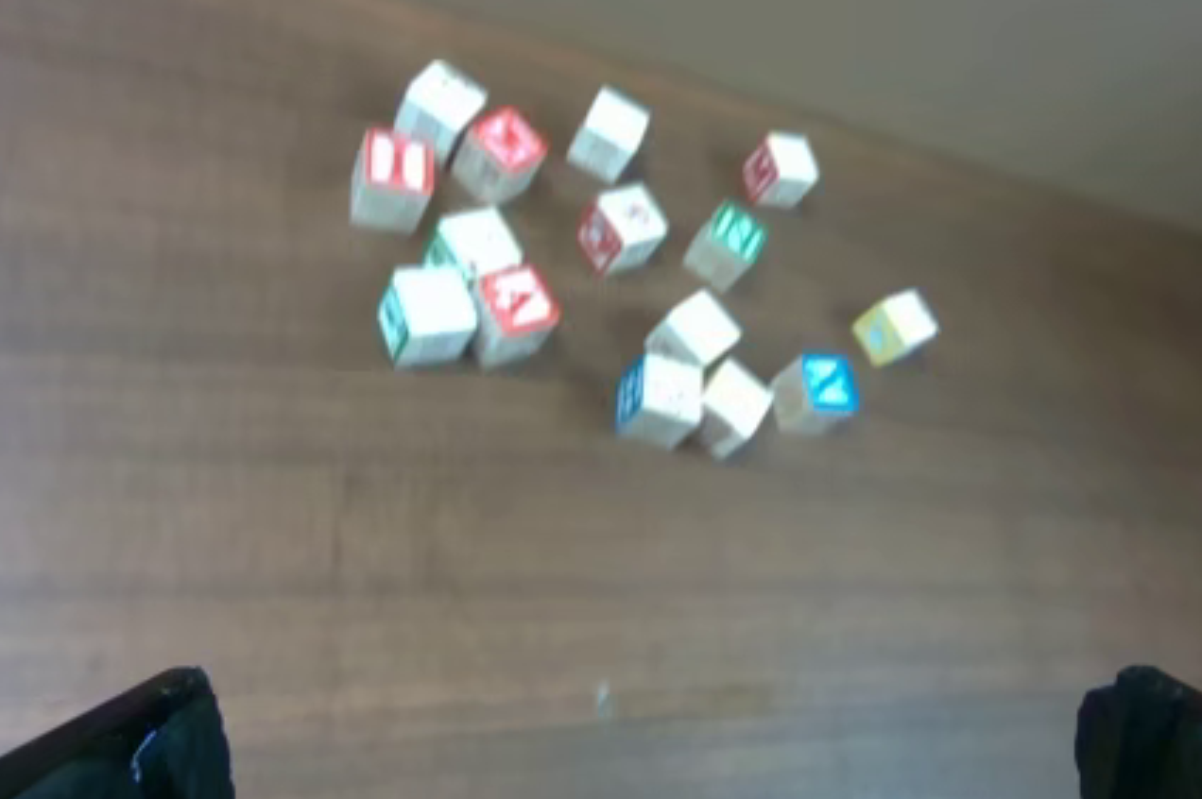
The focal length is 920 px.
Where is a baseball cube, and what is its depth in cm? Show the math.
Location: (423, 313)
Edge pixels: (426, 267), (426, 364)
Size in pixels = 364 - 267 = 97 px
Real size ~ 4.1 cm
Distance from the camera = focal length * real size / size in pixels = 920 * 4.1 / 97 = 38.9 cm
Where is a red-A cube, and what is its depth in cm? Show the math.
Location: (500, 160)
Edge pixels: (467, 189), (531, 125)
Size in pixels = sqrt((531 - 467)**2 + (189 - 125)**2) = 91 px
Real size ~ 4.5 cm
Distance from the camera = focal length * real size / size in pixels = 920 * 4.5 / 91 = 45.5 cm
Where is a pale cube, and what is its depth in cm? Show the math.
Location: (605, 145)
Edge pixels: (590, 174), (630, 99)
Size in pixels = sqrt((630 - 590)**2 + (174 - 99)**2) = 85 px
Real size ~ 4.5 cm
Distance from the camera = focal length * real size / size in pixels = 920 * 4.5 / 85 = 48.7 cm
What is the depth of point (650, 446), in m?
0.44
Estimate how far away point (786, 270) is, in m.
0.55
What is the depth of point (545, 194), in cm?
48.5
